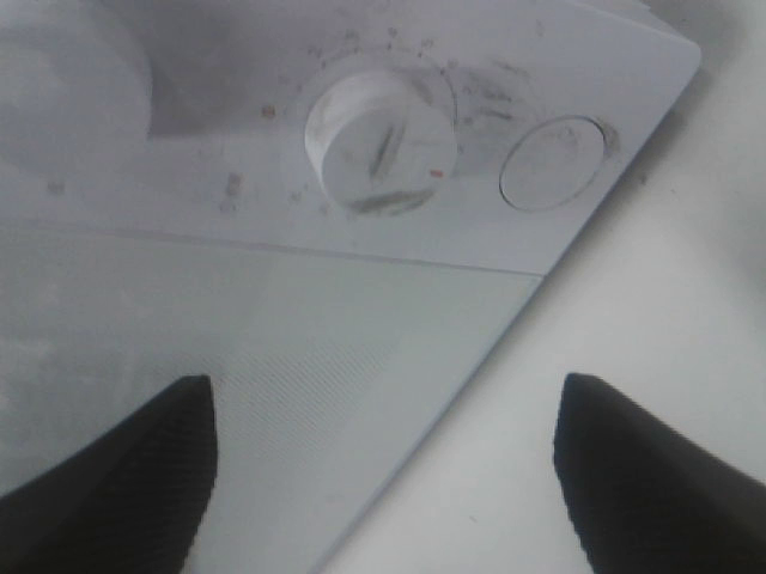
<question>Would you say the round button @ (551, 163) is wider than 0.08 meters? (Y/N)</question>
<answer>N</answer>
